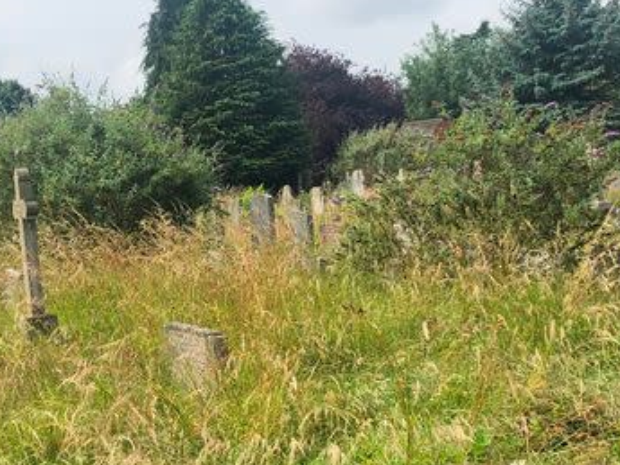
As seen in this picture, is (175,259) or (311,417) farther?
(175,259)

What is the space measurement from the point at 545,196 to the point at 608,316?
2.58 meters

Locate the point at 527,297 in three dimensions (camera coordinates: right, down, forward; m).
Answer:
(1.42, 0.43, 6.22)

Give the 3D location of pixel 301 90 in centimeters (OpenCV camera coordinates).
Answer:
(-52, -723, 4854)

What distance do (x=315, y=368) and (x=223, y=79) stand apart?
116 ft

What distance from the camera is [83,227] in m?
11.4

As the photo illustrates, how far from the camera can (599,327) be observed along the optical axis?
5.56 metres

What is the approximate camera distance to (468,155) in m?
8.32

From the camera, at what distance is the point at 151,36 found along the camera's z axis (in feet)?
168

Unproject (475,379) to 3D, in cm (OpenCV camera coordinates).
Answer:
(85, 76, 485)

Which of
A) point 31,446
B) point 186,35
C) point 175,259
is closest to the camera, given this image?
point 31,446

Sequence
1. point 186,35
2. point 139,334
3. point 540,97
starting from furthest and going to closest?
1. point 186,35
2. point 540,97
3. point 139,334

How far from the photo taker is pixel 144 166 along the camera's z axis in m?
12.8

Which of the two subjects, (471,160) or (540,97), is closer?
(471,160)

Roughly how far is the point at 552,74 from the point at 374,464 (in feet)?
104

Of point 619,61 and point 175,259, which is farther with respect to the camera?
point 619,61

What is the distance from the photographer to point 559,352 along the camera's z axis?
17.9ft

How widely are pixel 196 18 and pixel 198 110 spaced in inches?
174

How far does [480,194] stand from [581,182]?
0.85 meters

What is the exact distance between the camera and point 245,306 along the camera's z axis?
20.0ft

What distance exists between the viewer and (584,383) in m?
4.76

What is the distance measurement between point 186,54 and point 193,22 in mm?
1659

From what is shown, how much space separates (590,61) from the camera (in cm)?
3368
